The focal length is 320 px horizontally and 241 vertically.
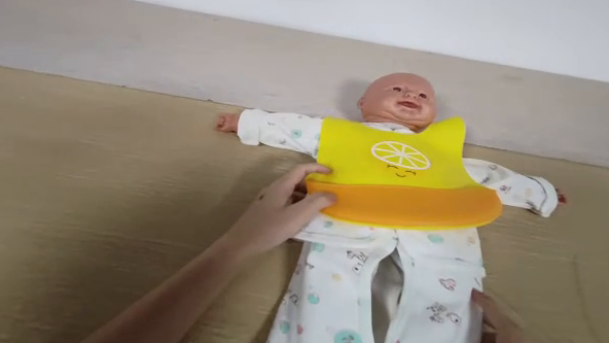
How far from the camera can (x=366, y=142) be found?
39.7 centimetres

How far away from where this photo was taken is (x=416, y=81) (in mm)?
435

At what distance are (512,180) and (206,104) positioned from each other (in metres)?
0.473

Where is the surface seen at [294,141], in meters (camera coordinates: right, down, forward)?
(-0.013, -0.055, 0.442)

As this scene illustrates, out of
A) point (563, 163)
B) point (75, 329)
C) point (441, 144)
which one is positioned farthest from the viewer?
point (563, 163)

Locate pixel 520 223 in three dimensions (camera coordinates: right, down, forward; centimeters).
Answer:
(28.6, 8.8, 43.0)

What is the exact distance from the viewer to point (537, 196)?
0.424 metres

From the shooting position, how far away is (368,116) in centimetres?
46.5

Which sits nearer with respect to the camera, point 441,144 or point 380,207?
point 380,207

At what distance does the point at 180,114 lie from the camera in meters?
0.489

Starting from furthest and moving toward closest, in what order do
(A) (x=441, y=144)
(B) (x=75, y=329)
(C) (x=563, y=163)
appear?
(C) (x=563, y=163) > (A) (x=441, y=144) > (B) (x=75, y=329)

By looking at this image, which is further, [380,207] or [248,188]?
[248,188]

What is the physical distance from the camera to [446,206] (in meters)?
0.343

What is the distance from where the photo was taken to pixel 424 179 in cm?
36.2

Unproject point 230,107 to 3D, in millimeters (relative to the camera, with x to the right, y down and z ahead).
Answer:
(-120, -136, 511)

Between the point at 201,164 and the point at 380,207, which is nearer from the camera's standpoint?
the point at 380,207

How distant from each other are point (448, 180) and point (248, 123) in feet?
0.918

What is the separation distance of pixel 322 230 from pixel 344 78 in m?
0.418

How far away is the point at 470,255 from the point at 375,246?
9.4 cm

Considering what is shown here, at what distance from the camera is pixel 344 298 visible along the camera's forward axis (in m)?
0.308

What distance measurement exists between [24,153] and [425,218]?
482 mm

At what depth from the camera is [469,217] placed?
336 millimetres

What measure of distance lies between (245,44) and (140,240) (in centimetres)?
50.9
